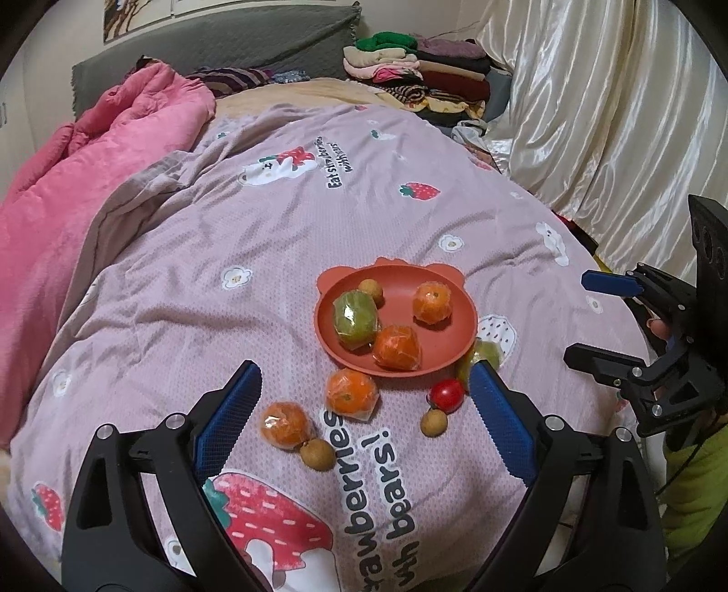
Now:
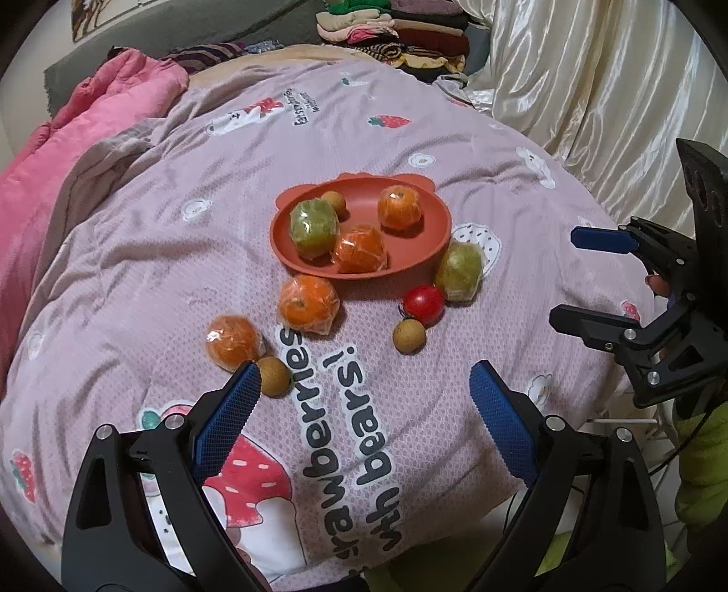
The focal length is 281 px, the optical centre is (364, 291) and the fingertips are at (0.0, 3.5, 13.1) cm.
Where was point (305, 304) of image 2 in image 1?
[352, 398]
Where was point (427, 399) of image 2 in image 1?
[445, 474]
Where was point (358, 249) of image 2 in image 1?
[399, 352]
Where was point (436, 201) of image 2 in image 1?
[465, 297]
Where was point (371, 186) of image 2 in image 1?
[406, 275]
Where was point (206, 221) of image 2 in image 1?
[248, 294]
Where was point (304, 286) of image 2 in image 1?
[351, 382]
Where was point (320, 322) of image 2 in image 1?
[363, 412]
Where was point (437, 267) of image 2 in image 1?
[461, 362]
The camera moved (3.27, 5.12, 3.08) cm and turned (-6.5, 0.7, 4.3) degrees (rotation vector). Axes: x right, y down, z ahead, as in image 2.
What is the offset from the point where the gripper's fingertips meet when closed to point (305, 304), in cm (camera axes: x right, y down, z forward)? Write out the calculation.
Match in image 1: (352, 398)
Lens distortion: too large to triangulate
Depth by eye ≈ 18.6 cm
Right of the camera = (x − centre x) × depth ÷ focal length = (305 − 364) × 18.6 ÷ 281 = -3.9 cm
Down from the camera = (y − centre y) × depth ÷ focal length = (304 − 291) × 18.6 ÷ 281 = 0.9 cm
Offset = (right, down, depth) − fingertips = (-3.9, 0.9, 18.6) − (0.0, 3.5, 13.1) = (-3.9, -2.6, 5.5) cm
Between the fingers? no
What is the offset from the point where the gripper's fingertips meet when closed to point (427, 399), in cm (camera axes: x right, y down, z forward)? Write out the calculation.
Match in image 1: (445, 474)
Lens distortion: too large to triangulate
Depth by eye ≈ 17.5 cm
Right of the camera ≈ 4.2 cm
Down from the camera ≈ 7.2 cm
Offset = (right, down, depth) − fingertips = (4.2, 7.2, 17.5) − (0.0, 3.5, 13.1) = (4.2, 3.7, 4.4) cm
Between the fingers? no
